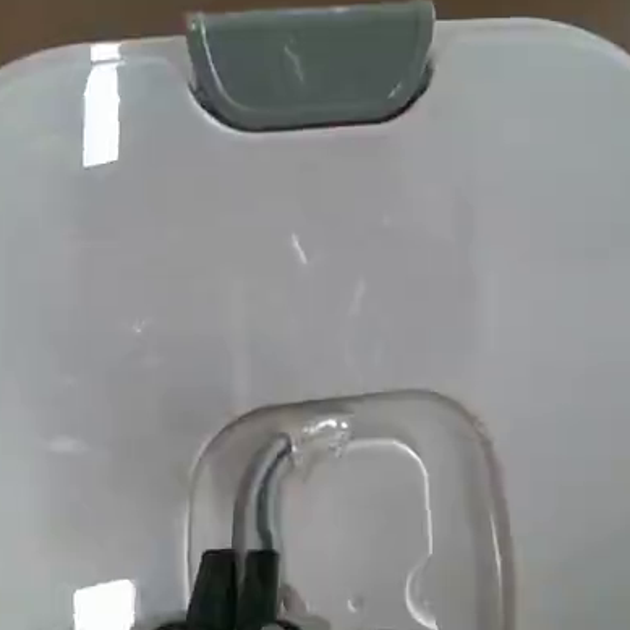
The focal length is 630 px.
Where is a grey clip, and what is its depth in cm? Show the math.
Pixel: (310, 62)
Opposite edges: (195, 75), (431, 59)
Size in pixels = √((431 - 195)² + (75 - 59)²) = 237 px
Physical size ≈ 6.3 cm
Distance from the camera = focal length × physical size / size in pixels = 630 × 6.3 / 237 = 16.7 cm
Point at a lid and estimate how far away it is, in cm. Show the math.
Pixel: (467, 533)
Opposite edges: (188, 517), (508, 541)
Size in pixels = √((508 - 188)² + (541 - 517)²) = 321 px
Physical size ≈ 9.7 cm
Distance from the camera = focal length × physical size / size in pixels = 630 × 9.7 / 321 = 19.0 cm
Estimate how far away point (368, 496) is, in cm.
18.8
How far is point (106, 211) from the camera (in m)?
0.167
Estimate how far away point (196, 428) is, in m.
0.175
